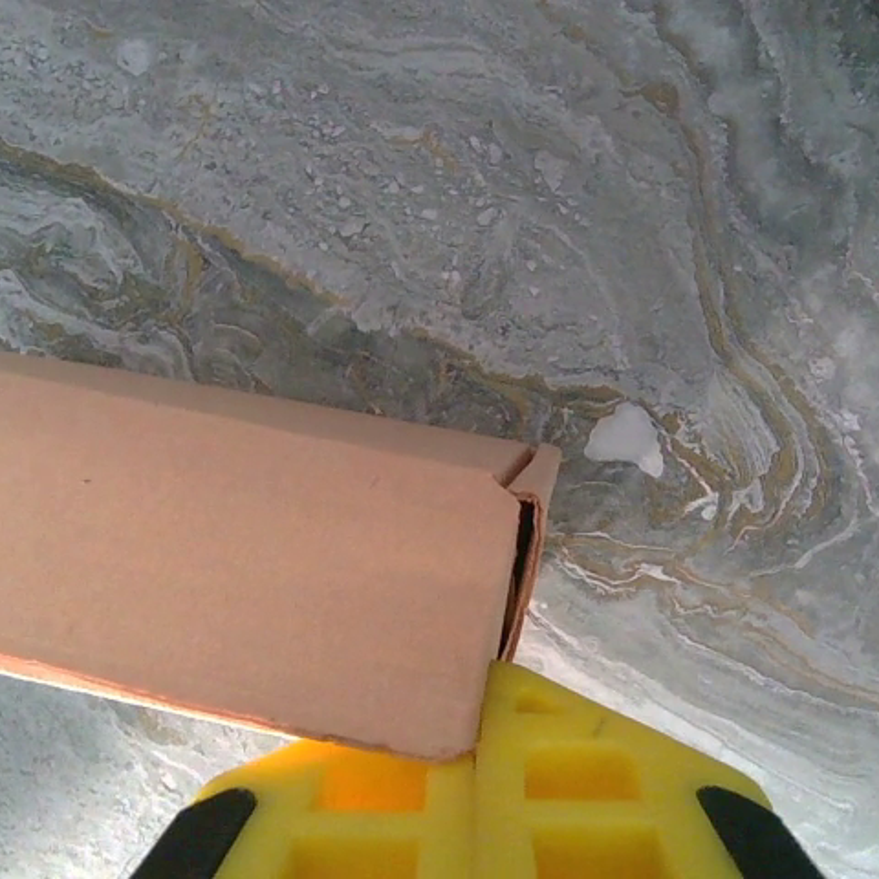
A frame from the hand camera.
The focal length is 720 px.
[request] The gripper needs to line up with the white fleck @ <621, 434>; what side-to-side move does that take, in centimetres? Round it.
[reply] 4 cm to the right.
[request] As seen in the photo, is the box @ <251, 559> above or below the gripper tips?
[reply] Above.
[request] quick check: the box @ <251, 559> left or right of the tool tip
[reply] Left.
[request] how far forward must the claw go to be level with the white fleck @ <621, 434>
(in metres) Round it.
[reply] Approx. 0.11 m.
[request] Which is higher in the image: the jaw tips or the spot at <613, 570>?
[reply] The spot at <613, 570>.
